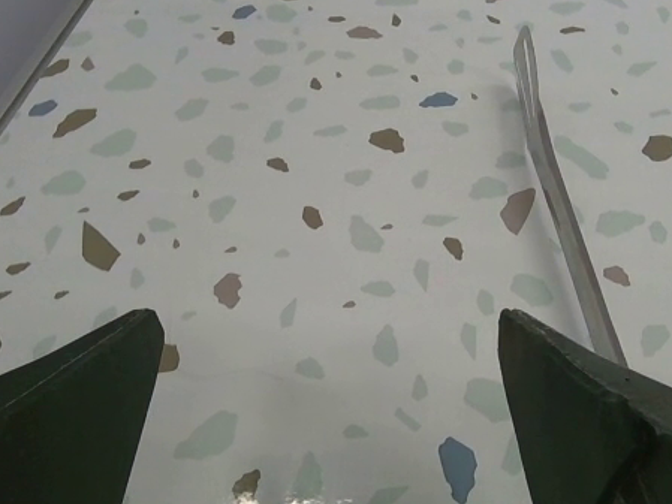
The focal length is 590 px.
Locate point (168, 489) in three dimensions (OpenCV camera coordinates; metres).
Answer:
(-0.059, 0.083, 0.209)

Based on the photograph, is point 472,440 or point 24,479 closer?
point 24,479

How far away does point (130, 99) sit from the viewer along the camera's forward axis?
328 millimetres

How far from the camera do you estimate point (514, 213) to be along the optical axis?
0.845 ft

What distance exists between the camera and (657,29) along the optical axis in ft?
1.041

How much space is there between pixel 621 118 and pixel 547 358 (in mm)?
214

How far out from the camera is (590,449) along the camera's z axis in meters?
0.094

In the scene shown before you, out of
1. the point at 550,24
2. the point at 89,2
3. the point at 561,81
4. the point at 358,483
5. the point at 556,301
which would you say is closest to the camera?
the point at 358,483

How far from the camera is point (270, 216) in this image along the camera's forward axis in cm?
27.2

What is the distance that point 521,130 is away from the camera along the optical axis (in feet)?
0.935

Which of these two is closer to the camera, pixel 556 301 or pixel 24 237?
pixel 556 301

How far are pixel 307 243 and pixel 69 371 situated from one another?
160 mm

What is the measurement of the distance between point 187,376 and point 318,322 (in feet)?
0.180

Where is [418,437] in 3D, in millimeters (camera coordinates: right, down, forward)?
(29, 66, 209)

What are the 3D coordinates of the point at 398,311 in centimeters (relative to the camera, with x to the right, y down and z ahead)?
(2.6, 2.4, 23.7)

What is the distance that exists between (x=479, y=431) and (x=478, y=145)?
0.457ft

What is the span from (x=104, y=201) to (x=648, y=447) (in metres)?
0.266

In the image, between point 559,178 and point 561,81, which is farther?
point 561,81

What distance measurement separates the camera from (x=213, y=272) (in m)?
0.258

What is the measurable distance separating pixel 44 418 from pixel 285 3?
32.6cm

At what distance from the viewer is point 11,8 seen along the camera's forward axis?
393mm

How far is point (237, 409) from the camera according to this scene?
22.2cm

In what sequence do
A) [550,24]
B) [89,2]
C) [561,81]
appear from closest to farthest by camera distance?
[561,81]
[550,24]
[89,2]
